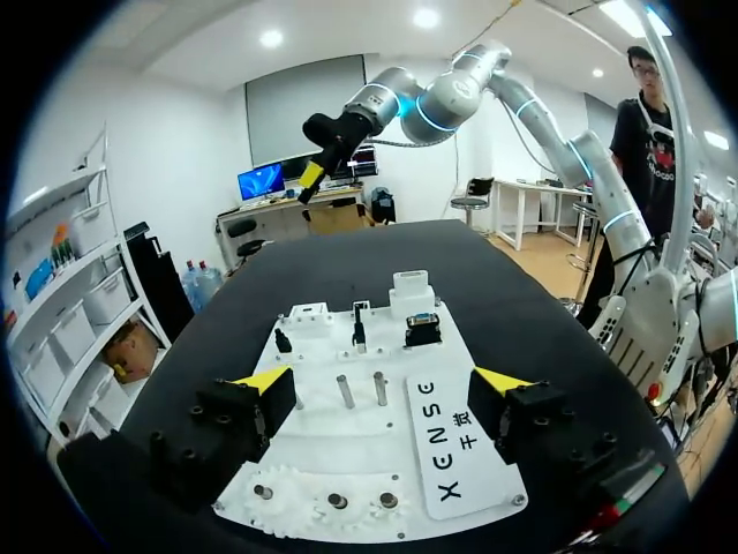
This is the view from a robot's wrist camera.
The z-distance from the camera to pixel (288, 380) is 0.104 m.
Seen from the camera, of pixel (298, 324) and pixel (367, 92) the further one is pixel (367, 92).
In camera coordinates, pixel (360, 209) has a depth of 1.609 m.
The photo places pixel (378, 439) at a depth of 0.173 m.
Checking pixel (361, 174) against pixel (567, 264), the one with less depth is pixel (567, 264).
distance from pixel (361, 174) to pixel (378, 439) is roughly 2.917 m
